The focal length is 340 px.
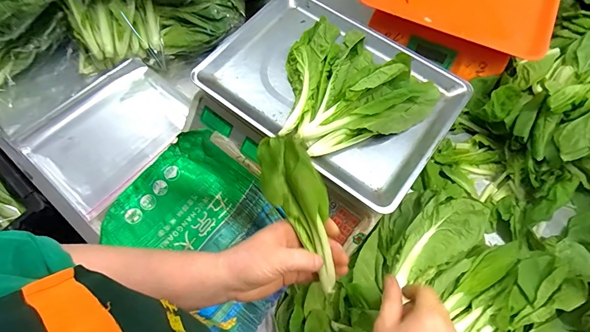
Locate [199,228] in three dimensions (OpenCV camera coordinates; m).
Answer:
(-0.144, 0.094, 0.510)

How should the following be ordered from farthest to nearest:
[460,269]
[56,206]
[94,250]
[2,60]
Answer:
[2,60], [56,206], [460,269], [94,250]

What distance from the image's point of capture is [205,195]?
0.524 metres

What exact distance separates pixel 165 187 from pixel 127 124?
0.150 m

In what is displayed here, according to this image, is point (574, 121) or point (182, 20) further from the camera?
point (182, 20)

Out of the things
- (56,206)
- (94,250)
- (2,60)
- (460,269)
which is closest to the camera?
(94,250)

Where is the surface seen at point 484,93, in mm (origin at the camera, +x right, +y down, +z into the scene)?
(313, -120, 561)

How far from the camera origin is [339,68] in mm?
476

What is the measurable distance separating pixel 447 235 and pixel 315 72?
28.8 centimetres

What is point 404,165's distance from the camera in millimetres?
448

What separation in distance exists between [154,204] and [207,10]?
0.343 meters

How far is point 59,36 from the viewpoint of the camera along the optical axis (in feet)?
1.974

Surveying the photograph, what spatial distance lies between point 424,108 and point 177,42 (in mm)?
433

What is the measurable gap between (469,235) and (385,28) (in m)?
0.360

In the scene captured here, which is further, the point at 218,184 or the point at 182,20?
the point at 182,20

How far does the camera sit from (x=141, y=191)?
1.709ft

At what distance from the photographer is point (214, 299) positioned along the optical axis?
342 millimetres

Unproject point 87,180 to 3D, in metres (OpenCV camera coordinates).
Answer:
(-0.329, 0.023, 0.538)

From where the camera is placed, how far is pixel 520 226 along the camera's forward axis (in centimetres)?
49.4

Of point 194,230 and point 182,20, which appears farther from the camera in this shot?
point 182,20

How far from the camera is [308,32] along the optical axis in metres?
0.528

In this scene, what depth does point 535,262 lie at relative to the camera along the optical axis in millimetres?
420

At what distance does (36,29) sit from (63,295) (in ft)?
1.701
